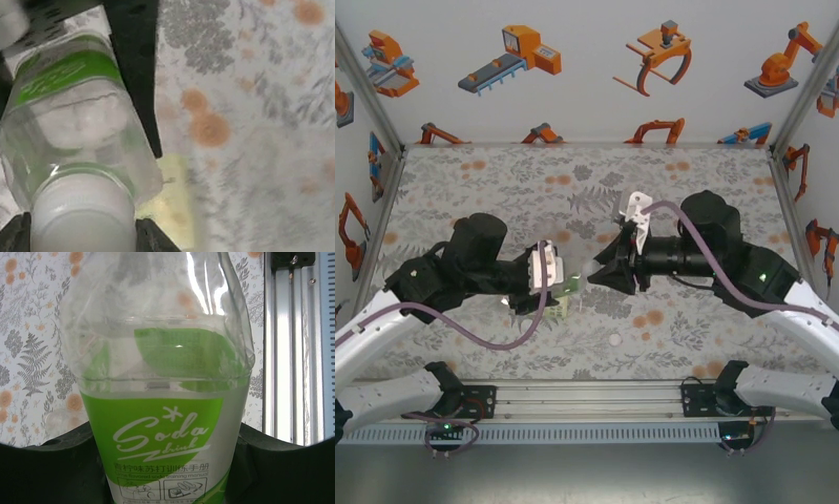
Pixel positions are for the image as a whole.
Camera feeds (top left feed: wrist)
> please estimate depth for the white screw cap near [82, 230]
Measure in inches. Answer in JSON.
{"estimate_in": 5.2}
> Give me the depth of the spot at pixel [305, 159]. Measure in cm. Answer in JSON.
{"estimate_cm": 55.6}
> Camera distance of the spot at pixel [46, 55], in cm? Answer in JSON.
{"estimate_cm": 21.8}
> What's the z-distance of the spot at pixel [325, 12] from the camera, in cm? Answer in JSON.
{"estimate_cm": 66.4}
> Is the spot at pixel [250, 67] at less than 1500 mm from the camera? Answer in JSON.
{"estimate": true}
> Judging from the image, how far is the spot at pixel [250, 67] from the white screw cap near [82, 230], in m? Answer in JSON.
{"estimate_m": 0.506}
